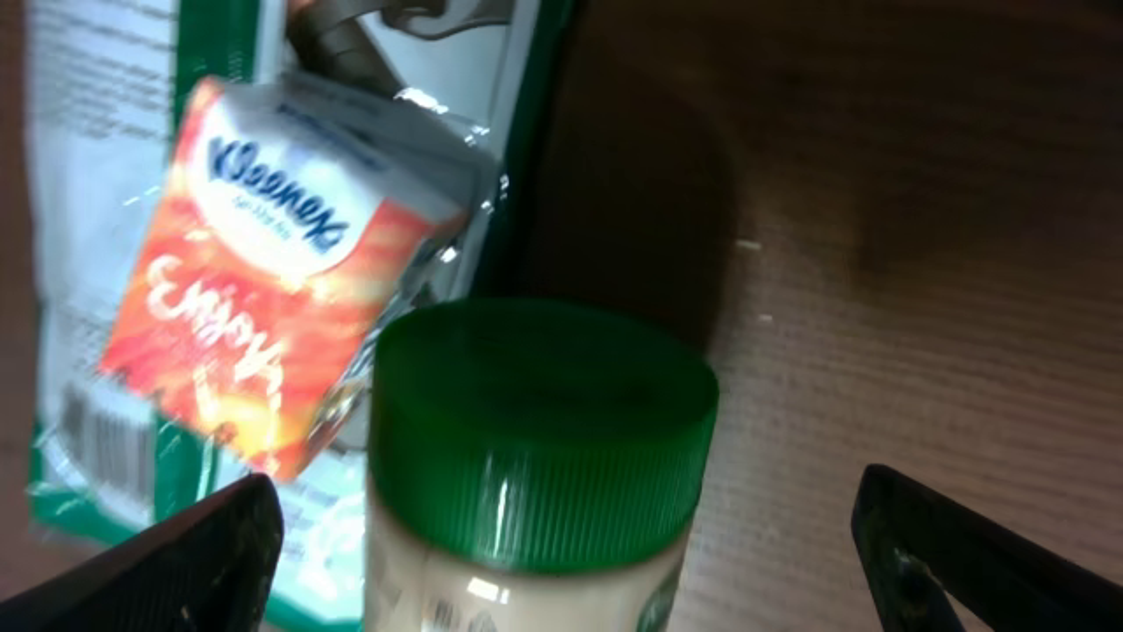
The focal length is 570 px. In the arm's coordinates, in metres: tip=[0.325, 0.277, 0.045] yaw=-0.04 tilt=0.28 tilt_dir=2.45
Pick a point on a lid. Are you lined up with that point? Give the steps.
Lid: pixel (548, 402)
Spot straight below the gripper: (555, 522)
Offset right in the picture ≈ -0.002 m
Offset up in the picture ≈ 0.021 m
Picture right, in the arm's axes = (cos(yaw), sin(yaw)) = (cos(-0.04), sin(-0.04)) = (0.999, -0.040)
Picture up, in the arm's axes = (-sin(yaw), cos(yaw)) = (0.040, 0.999)
Move = offset right × picture right + offset up × picture up = -0.002 × (0.999, -0.040) + 0.021 × (0.040, 0.999) = (-0.001, 0.021) m
Goal = tip + move = (0.325, 0.277) + (-0.001, 0.021) = (0.324, 0.298) m
Distance to move = √((-0.001)² + 0.021²) = 0.021 m
Lined up (within 0.02 m)? 0.021 ≥ 0.02, so no
